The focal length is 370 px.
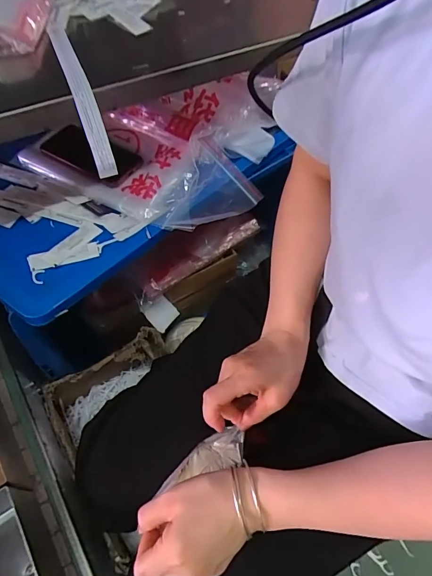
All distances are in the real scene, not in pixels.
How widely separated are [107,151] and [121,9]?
27.2 centimetres

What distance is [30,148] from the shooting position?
2.054 feet

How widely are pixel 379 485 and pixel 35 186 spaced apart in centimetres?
60.6

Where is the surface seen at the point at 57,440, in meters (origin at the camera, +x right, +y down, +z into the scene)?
(-0.250, 0.240, 0.587)

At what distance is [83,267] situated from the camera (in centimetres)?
52.5

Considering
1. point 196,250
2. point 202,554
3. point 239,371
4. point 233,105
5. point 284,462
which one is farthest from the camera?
point 196,250

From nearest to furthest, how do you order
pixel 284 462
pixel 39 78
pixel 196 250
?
pixel 284 462, pixel 39 78, pixel 196 250

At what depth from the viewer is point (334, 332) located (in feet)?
1.295

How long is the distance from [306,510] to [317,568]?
0.138 metres

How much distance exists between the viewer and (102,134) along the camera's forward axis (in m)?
0.441

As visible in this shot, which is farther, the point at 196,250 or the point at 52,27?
the point at 196,250

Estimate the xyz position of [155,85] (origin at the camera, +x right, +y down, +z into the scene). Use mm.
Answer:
(-76, -256, 472)

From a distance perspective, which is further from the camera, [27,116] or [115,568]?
[115,568]

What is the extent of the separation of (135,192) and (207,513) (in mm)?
432

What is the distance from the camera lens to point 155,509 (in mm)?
326

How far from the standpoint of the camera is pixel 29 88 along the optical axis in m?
0.513

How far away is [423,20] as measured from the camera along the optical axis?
0.193 meters

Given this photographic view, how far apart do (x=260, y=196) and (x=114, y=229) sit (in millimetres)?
225

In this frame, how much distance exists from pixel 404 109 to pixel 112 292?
2.035ft

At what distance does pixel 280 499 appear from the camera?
1.024ft

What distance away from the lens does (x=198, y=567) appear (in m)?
0.299

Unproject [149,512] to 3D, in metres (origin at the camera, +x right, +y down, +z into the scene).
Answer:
(-0.059, 0.199, 0.330)

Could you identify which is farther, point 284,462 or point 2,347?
point 2,347
